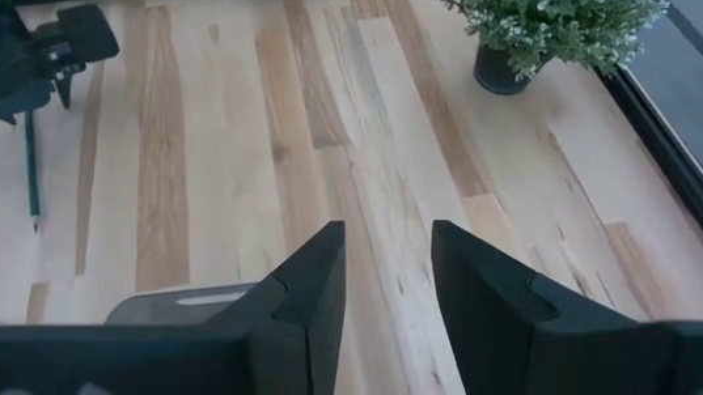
Where does the pencil at (33,186) sit, left or right, with respect to the gripper? left
From the fingertips, how far forward (along the gripper axis) is the pencil at (33,186)? 27.8 cm
